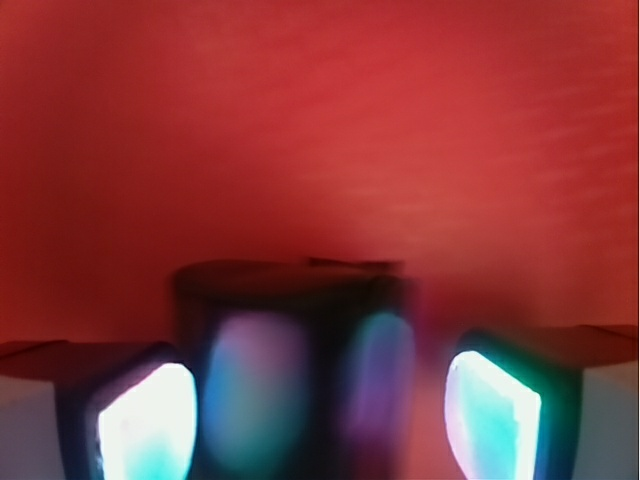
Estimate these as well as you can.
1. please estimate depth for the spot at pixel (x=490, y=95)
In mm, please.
About 92 mm
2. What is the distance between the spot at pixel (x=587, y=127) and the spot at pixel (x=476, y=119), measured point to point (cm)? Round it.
About 3 cm
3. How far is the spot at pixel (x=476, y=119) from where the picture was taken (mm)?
About 92 mm
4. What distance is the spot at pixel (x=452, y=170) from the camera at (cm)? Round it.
About 9 cm
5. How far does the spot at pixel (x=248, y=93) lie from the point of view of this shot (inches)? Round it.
About 4 in
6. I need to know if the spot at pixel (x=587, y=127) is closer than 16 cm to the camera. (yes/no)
Yes
